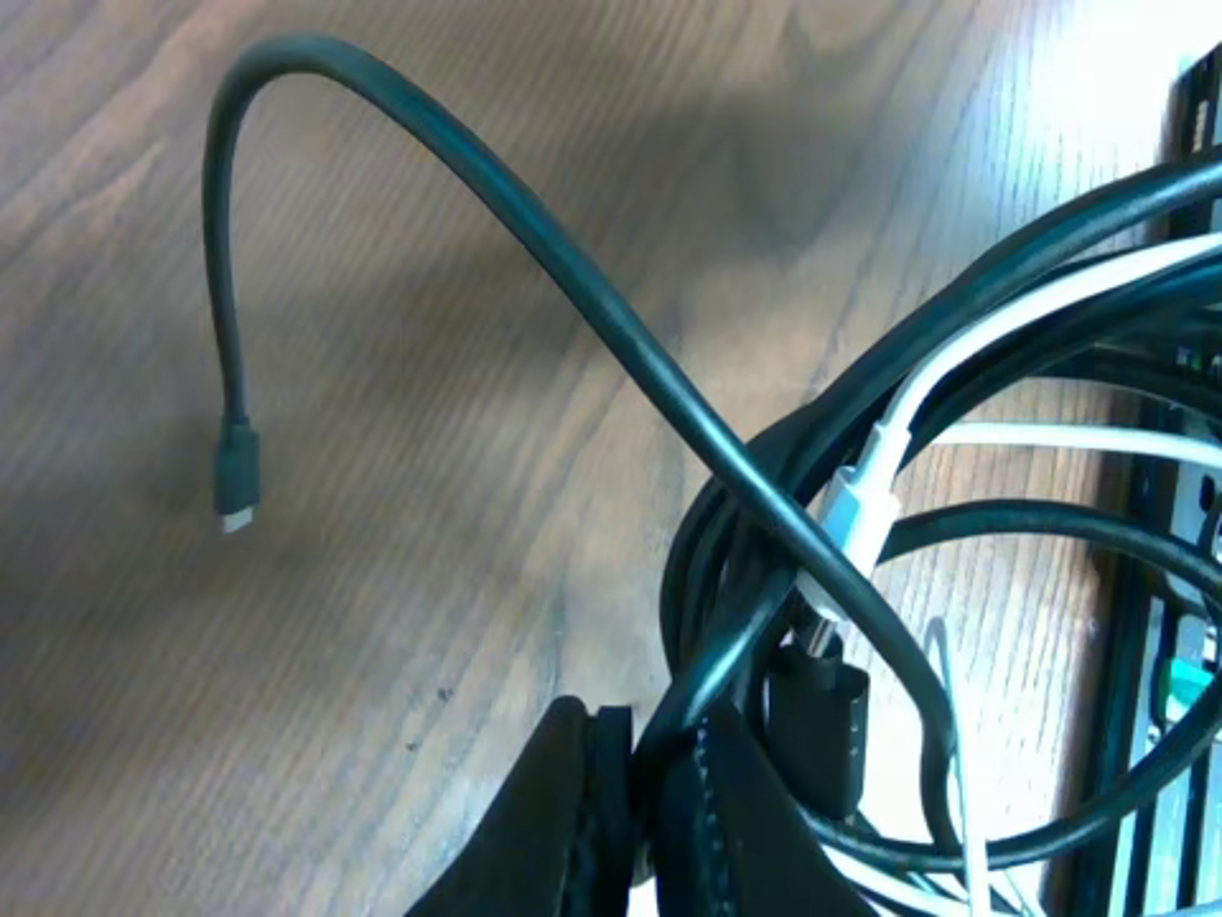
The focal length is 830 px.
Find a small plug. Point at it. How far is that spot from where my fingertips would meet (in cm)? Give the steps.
Where the fingertips would meet: at (645, 752), depth ≈ 9.5 cm
Small plug: at (235, 487), depth ≈ 24.9 cm
Ahead = object depth − fingertip depth = 24.9 − 9.5 = 15.4 cm
Right of the fingertips ≈ -12.5 cm
Down from the fingertips ≈ -2.5 cm
Distance = √(ahead² + right² + down²) = √(15.4² + (-12.5)² + (-2.5)²) = 20.0 cm
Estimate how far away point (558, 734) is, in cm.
8.2
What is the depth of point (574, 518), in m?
0.277
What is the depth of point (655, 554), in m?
0.281
